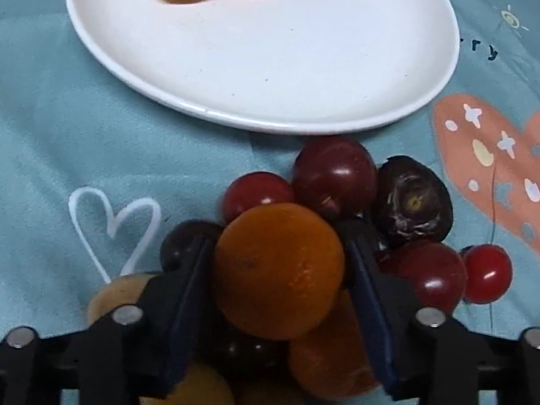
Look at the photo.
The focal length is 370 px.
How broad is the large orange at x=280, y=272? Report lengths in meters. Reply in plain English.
Edge to edge, the large orange at x=280, y=272 spans 0.039 meters.
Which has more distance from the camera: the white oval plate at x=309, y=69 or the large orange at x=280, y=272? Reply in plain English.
Comparing the large orange at x=280, y=272 with the white oval plate at x=309, y=69, the object at greater depth is the white oval plate.
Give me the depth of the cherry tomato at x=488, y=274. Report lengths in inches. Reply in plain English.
The cherry tomato at x=488, y=274 sits 6.1 inches from the camera.
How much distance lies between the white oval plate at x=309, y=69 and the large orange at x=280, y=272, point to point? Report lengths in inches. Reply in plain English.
As the crow flies, the white oval plate at x=309, y=69 to the large orange at x=280, y=272 is 5.4 inches.
